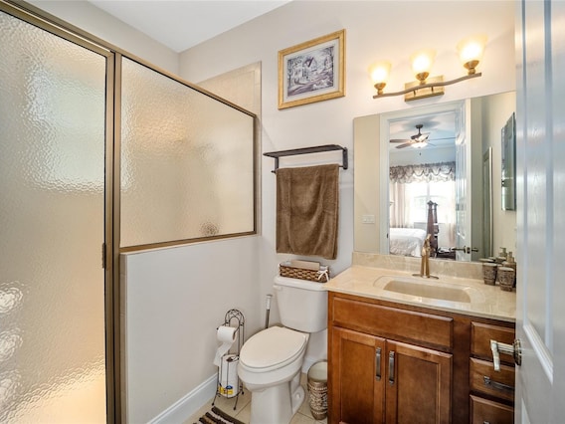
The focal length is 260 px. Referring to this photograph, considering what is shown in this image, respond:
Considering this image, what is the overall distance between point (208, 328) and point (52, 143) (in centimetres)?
132

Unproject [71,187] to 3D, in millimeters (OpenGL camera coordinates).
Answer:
(-945, 109, -1212)

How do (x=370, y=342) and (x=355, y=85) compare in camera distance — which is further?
(x=355, y=85)

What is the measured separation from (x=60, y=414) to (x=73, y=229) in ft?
2.65

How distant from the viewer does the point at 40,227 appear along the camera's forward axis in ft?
3.69

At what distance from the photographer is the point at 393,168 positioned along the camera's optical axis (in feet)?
5.54

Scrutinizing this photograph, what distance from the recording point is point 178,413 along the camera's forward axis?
1558 millimetres

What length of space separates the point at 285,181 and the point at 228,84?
118cm

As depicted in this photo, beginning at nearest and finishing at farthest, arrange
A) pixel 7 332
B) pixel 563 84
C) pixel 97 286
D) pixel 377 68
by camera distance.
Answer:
pixel 563 84, pixel 7 332, pixel 97 286, pixel 377 68

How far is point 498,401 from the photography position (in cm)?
97

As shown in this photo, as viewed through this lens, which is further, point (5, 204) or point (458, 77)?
point (458, 77)

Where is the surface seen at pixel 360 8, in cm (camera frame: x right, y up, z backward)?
(55, 142, -178)

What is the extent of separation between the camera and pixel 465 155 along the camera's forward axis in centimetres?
145

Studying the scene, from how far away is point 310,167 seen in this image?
6.20ft

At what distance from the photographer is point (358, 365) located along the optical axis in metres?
1.28

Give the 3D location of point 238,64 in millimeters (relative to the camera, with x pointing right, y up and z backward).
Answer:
(-394, 1339, -2374)

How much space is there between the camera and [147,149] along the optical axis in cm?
151

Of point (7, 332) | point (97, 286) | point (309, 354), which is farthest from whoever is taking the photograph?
point (309, 354)

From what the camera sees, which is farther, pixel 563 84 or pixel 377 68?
pixel 377 68

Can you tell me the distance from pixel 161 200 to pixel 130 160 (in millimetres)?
274

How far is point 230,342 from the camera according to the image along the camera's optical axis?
1.70 m

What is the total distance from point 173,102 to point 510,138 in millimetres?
1898

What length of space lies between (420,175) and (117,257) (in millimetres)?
1756
